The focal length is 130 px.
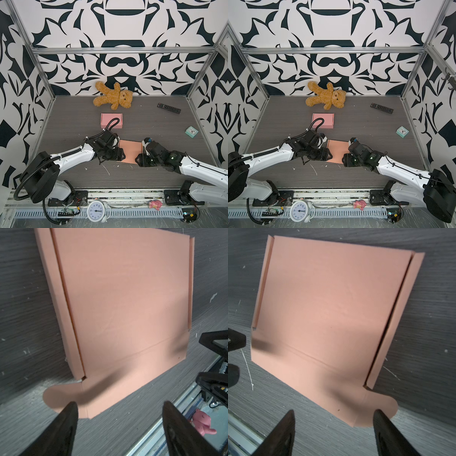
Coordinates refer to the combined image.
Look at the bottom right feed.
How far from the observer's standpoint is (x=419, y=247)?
12.7 cm

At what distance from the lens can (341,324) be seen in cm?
11.2

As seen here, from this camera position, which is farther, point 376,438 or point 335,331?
point 335,331

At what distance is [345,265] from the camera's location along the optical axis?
0.110m

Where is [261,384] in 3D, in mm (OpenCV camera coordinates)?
(-136, 67, 207)

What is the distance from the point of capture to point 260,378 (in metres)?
0.207

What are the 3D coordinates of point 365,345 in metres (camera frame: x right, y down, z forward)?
(0.019, 0.002, 0.105)

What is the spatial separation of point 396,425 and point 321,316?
0.131 metres

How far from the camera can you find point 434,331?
12.4 cm

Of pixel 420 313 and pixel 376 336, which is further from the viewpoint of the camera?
pixel 420 313

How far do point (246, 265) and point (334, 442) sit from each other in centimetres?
29.4

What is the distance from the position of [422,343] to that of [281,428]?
13.4 centimetres

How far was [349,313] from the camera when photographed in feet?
0.357

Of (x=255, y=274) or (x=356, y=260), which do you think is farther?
(x=255, y=274)

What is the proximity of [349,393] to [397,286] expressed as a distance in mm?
89

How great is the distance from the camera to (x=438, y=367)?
0.406 feet

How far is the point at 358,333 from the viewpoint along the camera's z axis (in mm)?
107
